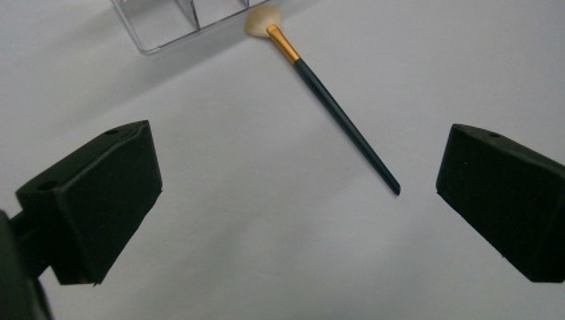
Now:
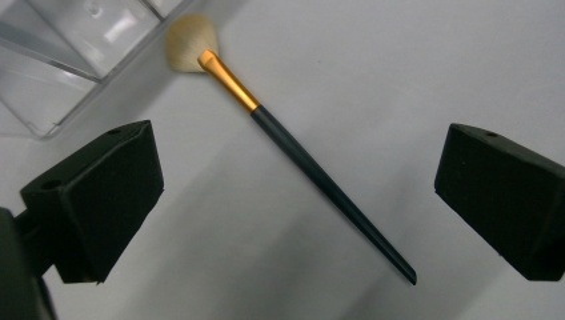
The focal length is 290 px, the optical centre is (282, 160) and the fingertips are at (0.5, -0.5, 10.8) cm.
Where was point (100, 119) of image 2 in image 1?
[189, 52]
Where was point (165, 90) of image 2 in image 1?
[239, 43]
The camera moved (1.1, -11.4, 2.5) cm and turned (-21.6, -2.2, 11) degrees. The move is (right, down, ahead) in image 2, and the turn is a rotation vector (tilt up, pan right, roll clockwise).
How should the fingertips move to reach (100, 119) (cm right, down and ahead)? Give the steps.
Same point in image 1: (189, 52)
Lens distortion: small
Corrected for the turn = (189, 52) rotated by (21.6, 2.2, -11) degrees = (145, -71)
Shift in y = -71 - 119 = -190 px
Pixels from centre = -71 - 160 = -231 px
Depth = (focal length * move down - pixels from centre * move ahead) / shift = (290 * (-11.4) - (-231) * 2.5) / (-190) = (-3306 - (-577.5)) / (-190) = -2728.5 / (-190) = 14.4 cm
Right of the camera = (x - centre x) * depth / focal length = (100 - 282) * 14.4 / 290 = -9.0 cm
Down from the camera = (y - centre y) * depth / focal length = (119 - 160) * 14.4 / 290 = -2.0 cm
Offset = (right, down, depth) - fingertips = (-9.0, -2.0, 14.4) - (0.5, -0.5, 10.8) = (-9.5, -1.5, 3.6) cm
Is that point where the fingertips would close? no
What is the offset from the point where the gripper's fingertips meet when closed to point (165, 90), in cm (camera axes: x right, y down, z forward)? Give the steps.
Same point in image 1: (239, 43)
Lens distortion: small
Corrected for the turn = (239, 43) rotated by (21.6, 2.2, -11) degrees = (201, -100)
Shift in y = -100 - 90 = -190 px
Pixels from centre = -100 - 160 = -260 px
Depth = (focal length * move down - pixels from centre * move ahead) / shift = (290 * (-11.4) - (-260) * 2.5) / (-190) = (-3306 - (-650)) / (-190) = -2656 / (-190) = 14.0 cm
Right of the camera = (x - centre x) * depth / focal length = (165 - 282) * 14.0 / 290 = -5.6 cm
Down from the camera = (y - centre y) * depth / focal length = (90 - 160) * 14.0 / 290 = -3.4 cm
Offset = (right, down, depth) - fingertips = (-5.6, -3.4, 14.0) - (0.5, -0.5, 10.8) = (-6.1, -2.9, 3.2) cm
Is that point where the fingertips would close? no
